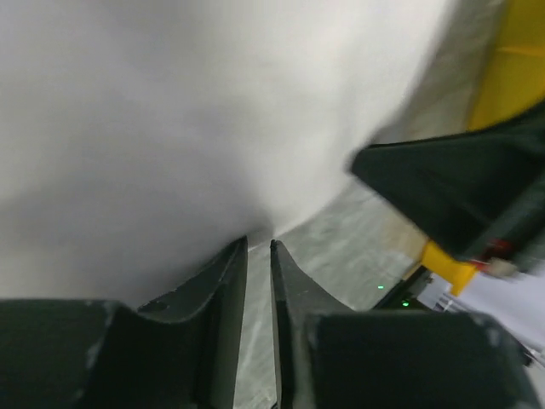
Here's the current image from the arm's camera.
### Operator question: is the white fabric at 171,128 to the gripper's left in this view? Answer in JSON.
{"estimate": true}

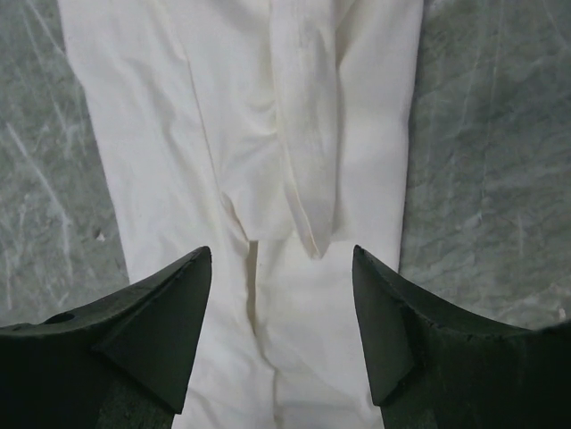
### Operator question: is the white fabric at 251,118 to the gripper's left in this view? Answer in JSON.
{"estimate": true}

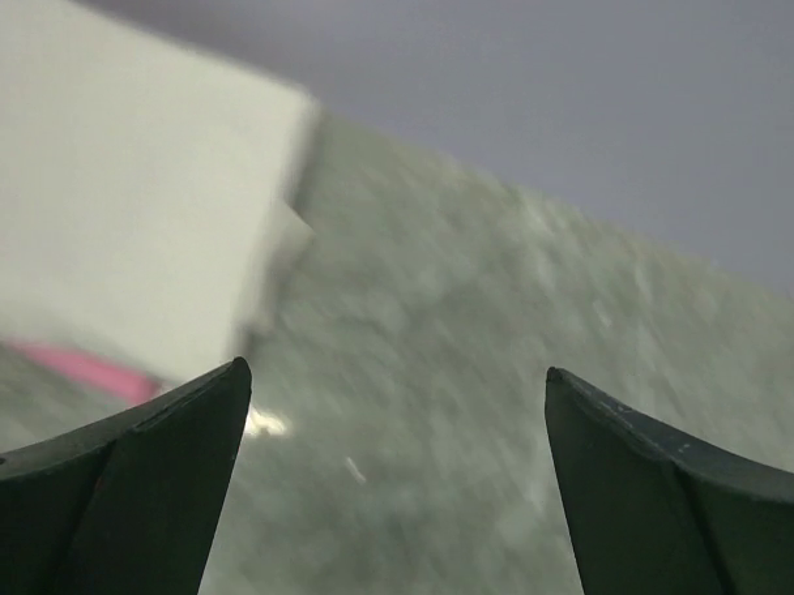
### Operator question: is the white fabric at 152,155 to the gripper's left in this view? Answer in JSON.
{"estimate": true}

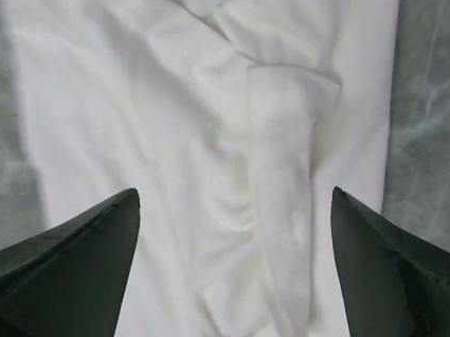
### Operator question: is the white fabric at 202,55 to the gripper's left in this view? Answer in JSON.
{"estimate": true}

